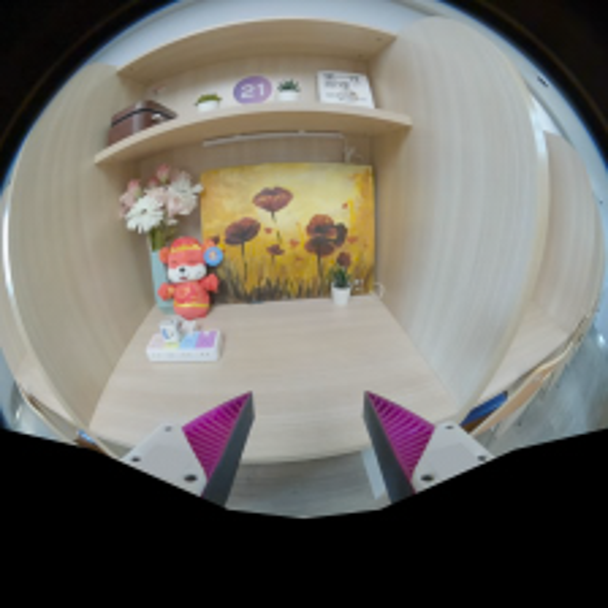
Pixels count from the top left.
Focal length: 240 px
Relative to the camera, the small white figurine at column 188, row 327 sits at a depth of 54.3 centimeters.
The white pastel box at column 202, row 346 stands 3.9 centimeters high.
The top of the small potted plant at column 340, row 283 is 12.0 centimeters above the table.
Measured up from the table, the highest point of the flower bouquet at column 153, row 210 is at 40.9 centimeters.
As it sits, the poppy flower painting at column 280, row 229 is 37.6 centimeters tall.
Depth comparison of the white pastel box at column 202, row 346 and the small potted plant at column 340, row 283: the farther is the small potted plant.
